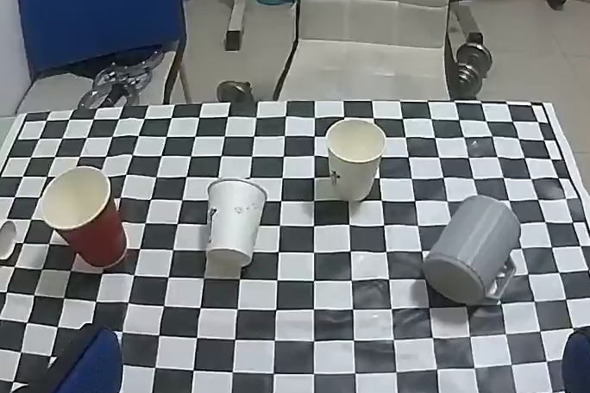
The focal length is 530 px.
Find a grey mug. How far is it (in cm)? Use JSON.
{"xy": [467, 267], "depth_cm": 55.6}
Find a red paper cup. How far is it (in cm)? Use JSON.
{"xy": [78, 208], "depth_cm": 56.4}
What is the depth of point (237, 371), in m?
0.546
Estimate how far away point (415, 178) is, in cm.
73.2
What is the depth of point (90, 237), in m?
0.552
